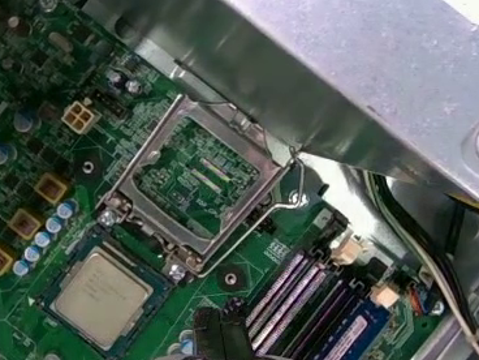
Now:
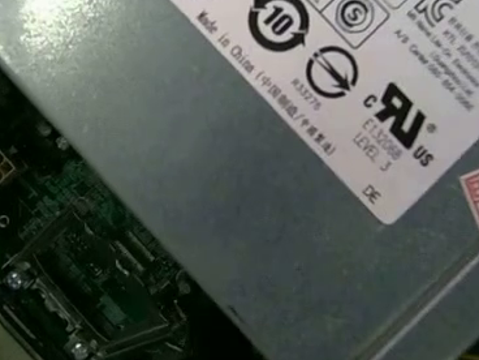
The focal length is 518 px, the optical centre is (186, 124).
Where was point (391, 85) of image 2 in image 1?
out of view
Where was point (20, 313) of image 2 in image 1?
[118, 246]
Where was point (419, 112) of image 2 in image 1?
out of view
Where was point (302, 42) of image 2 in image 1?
out of view
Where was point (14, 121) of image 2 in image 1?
[83, 76]
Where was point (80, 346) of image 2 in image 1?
[176, 267]
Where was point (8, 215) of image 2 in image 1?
[91, 161]
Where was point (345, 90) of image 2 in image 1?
out of view
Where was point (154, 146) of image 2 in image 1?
out of view
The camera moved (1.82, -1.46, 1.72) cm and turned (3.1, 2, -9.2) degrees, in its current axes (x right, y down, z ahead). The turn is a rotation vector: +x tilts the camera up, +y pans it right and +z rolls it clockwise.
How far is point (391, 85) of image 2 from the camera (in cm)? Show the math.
In image 1: out of view, so can't triangulate
Depth by eye ≈ 5.8 cm
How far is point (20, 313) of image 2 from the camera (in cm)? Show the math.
In image 1: (118, 246)
Lens distortion: small
Corrected for the turn = (118, 246) rotated by (-3.1, -2, 9.2) degrees = (77, 262)
Shift in x = 77 - 20 = 57 px
Pixels from centre = 77 - 186 = -109 px
Depth = (focal length * move right - pixels from centre * move ahead) / shift = (518 * 1.82 - (-109) * 1.72) / 57 = (942.76 - (-187.48)) / 57 = 1130.24 / 57 = 19.8 cm
